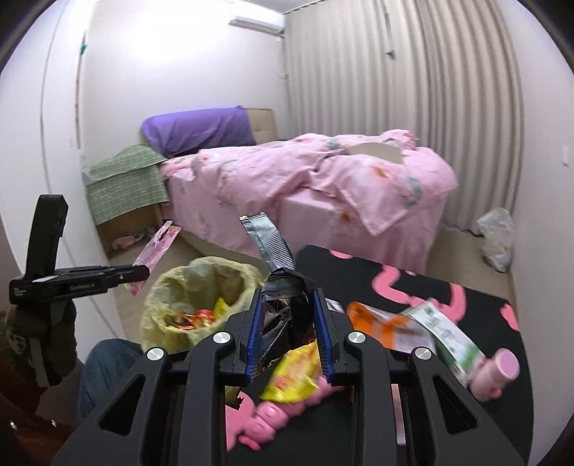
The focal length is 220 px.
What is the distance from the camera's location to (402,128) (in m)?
1.767

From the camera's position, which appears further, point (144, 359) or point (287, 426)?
point (287, 426)

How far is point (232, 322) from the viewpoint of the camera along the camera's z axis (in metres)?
0.091

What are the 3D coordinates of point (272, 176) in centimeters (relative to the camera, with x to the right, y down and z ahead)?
(-4.6, -20.4, 67.5)

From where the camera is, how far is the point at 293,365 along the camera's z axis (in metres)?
0.233

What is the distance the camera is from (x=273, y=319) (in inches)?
4.46

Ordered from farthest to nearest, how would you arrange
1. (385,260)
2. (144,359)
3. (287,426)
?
(385,260) > (287,426) > (144,359)

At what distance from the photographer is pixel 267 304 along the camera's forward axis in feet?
0.374

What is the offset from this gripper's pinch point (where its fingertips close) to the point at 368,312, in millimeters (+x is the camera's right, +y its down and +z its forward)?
(110, 61, 148)

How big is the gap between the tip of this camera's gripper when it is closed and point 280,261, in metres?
0.025

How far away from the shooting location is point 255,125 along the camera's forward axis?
226.4 centimetres

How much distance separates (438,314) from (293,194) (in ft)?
1.697

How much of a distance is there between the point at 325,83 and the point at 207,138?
151.0cm

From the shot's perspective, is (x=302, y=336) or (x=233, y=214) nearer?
(x=302, y=336)

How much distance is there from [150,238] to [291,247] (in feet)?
5.382

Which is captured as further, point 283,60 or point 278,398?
point 283,60

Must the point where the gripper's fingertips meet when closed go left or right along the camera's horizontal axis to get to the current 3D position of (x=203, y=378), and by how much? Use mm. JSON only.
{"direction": "left", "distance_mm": 27}

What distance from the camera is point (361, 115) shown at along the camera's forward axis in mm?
2028

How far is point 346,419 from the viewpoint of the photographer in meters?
0.185

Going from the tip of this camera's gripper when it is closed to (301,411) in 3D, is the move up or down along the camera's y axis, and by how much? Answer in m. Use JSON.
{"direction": "down", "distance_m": 0.152}

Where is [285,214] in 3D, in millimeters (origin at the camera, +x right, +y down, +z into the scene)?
(-7, -83, 682)

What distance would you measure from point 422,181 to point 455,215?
1.728 metres

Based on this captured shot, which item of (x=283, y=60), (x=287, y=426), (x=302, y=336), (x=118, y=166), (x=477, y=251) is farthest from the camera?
(x=283, y=60)

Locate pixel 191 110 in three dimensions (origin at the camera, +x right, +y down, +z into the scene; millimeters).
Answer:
(-960, -1312, 1790)

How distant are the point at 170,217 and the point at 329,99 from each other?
2120mm

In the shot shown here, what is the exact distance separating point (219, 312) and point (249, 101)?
251.9cm

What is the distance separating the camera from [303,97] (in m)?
2.378
